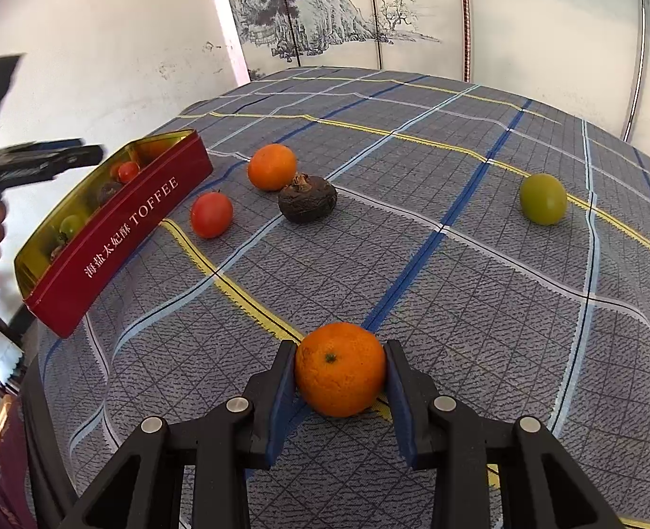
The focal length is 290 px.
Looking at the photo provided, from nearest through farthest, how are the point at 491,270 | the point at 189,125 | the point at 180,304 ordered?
the point at 491,270 < the point at 180,304 < the point at 189,125

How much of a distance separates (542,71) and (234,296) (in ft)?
2.832

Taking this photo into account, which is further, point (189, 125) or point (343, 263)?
point (189, 125)

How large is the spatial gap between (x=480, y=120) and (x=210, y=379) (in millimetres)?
373

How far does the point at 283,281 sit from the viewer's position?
165 millimetres

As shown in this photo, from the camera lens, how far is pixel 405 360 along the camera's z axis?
0.096 metres

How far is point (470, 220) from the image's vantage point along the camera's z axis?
0.573 feet

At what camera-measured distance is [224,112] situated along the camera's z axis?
1.522ft

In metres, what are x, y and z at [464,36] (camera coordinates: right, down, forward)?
(0.379, -0.647, 0.564)

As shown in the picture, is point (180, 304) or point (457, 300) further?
point (180, 304)

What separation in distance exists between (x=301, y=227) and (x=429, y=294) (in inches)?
3.80

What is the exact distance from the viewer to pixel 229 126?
389 millimetres

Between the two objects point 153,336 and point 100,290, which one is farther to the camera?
point 100,290

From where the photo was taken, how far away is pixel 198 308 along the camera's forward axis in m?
0.163

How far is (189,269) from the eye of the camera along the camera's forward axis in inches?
7.36

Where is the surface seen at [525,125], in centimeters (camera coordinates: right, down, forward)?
(25.0, -18.0, 27.5)

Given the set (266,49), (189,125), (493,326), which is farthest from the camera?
(266,49)

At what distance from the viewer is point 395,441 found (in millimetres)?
99

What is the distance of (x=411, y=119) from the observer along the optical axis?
0.994ft

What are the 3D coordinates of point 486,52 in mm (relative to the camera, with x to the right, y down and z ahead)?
(433, -593, 552)

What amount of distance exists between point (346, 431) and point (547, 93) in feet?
2.875

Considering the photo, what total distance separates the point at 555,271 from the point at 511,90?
761 millimetres

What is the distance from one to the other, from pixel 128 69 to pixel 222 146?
5.081 feet
